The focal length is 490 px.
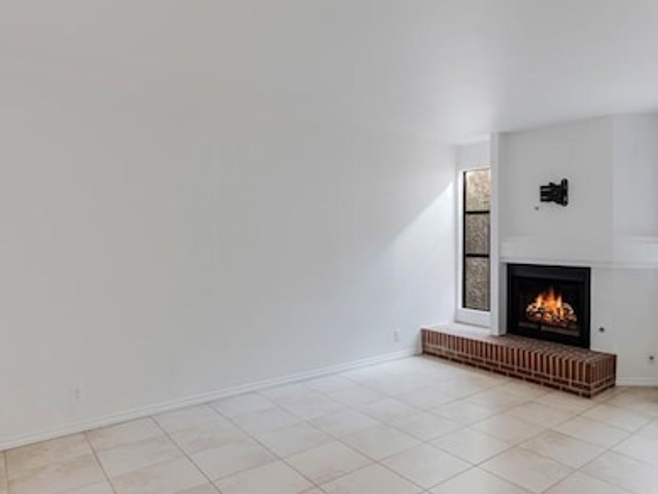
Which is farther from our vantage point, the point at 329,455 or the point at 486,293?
the point at 486,293

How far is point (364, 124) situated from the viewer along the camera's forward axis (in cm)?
526

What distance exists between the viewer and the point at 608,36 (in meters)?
2.68

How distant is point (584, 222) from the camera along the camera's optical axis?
15.7ft

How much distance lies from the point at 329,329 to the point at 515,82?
304 centimetres

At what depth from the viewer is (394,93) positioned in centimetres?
411

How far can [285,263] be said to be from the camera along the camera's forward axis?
16.3ft

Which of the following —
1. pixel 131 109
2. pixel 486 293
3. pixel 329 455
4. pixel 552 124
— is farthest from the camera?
pixel 486 293

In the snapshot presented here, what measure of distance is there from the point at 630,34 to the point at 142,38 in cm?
294

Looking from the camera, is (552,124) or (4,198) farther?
(552,124)

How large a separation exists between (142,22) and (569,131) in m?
4.06

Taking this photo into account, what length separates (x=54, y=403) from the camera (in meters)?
3.96

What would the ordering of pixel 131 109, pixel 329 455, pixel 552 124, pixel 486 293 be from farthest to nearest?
pixel 486 293, pixel 552 124, pixel 131 109, pixel 329 455

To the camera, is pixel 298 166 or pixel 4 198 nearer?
pixel 4 198

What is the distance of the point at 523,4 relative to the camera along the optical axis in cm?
238

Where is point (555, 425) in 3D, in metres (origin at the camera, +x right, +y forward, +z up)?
(1.76, 3.64, -1.38)

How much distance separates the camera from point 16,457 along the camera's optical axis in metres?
3.65

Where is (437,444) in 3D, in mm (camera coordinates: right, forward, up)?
(783, 3471, -1399)

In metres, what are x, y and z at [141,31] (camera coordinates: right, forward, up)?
(-1.09, 3.11, 1.29)

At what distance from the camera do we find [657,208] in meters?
4.34

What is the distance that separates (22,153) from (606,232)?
4943 millimetres

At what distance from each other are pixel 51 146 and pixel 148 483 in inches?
96.1

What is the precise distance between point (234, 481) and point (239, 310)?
5.96 feet
